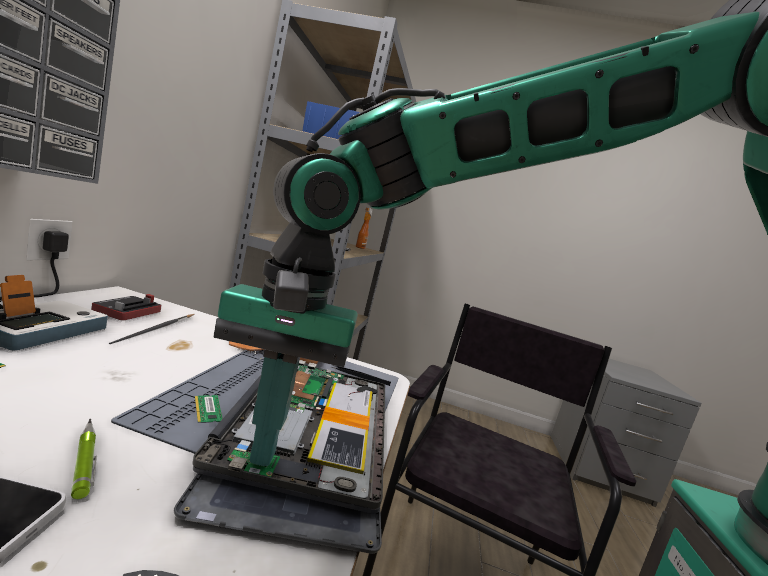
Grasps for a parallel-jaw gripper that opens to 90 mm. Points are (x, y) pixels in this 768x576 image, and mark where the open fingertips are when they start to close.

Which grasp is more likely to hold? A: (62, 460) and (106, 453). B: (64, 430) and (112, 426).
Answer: A

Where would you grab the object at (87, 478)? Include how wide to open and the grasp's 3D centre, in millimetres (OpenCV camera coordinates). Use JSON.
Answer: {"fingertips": [[62, 460], [107, 454]], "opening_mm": 36, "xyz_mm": [-302, 171, 382]}

